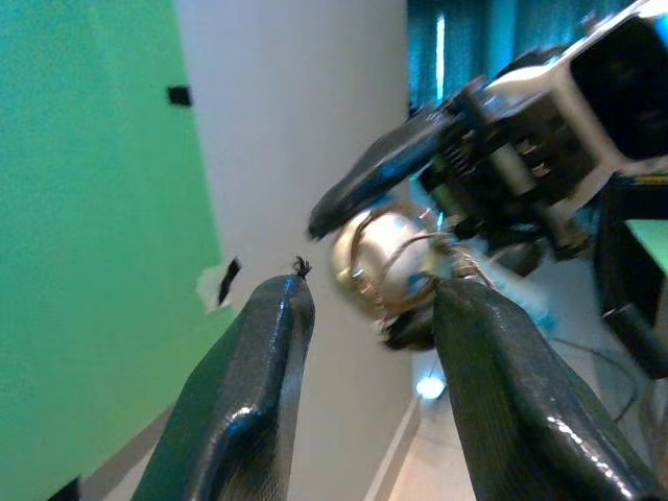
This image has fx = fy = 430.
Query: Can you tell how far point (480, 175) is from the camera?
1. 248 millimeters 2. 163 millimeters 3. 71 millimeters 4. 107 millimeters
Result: 2. 163 millimeters
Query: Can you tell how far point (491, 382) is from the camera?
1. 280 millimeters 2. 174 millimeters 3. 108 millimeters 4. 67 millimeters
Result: 4. 67 millimeters
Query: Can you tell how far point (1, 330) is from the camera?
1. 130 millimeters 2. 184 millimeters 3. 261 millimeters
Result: 3. 261 millimeters
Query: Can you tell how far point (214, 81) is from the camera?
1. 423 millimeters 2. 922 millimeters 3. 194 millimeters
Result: 1. 423 millimeters
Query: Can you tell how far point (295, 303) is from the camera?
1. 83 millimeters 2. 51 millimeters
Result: 1. 83 millimeters
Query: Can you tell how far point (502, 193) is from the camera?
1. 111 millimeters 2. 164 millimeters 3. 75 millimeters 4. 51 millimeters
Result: 2. 164 millimeters
